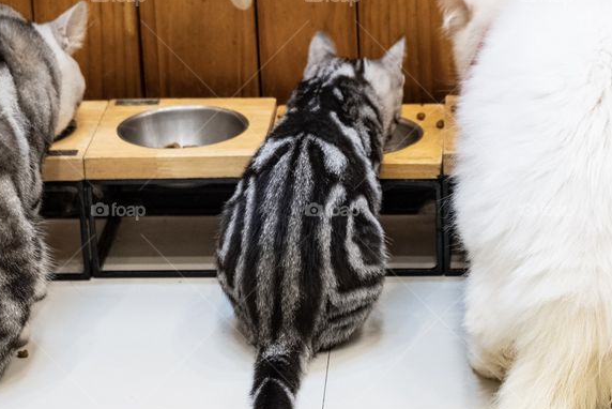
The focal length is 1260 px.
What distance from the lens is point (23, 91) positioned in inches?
137

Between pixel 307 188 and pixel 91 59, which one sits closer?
pixel 307 188

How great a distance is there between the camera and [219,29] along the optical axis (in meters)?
4.00

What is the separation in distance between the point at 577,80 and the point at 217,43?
146cm

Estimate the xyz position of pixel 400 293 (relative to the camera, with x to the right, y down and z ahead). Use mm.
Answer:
(268, 253, 3578)

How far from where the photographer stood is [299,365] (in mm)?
3107

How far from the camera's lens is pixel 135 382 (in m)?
3.19

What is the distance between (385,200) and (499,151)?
113 cm

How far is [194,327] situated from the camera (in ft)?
11.3

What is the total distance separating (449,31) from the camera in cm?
359

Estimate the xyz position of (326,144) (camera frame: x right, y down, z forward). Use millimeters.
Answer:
(55, -158, 3313)

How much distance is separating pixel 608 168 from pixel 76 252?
70.5 inches

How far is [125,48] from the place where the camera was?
4.04 metres

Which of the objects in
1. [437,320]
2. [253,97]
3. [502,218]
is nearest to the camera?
[502,218]

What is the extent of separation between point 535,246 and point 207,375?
939 millimetres

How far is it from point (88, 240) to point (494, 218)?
4.54ft

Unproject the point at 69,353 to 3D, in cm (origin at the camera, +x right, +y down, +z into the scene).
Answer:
(-63, 39, 333)

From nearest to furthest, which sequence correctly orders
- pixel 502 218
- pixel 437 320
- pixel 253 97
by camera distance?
1. pixel 502 218
2. pixel 437 320
3. pixel 253 97

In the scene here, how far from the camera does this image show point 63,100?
372 cm

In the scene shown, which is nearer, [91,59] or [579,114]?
[579,114]

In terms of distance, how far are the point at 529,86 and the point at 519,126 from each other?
0.35 feet

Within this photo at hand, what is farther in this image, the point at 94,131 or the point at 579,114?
the point at 94,131

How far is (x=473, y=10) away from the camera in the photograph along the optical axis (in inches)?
137
